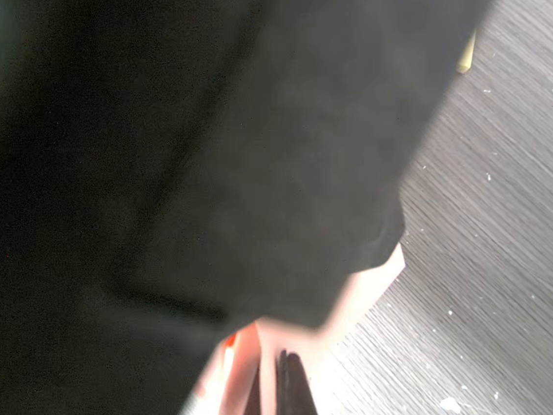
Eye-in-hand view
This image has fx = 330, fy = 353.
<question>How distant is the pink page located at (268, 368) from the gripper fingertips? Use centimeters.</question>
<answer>1.7 cm.</answer>
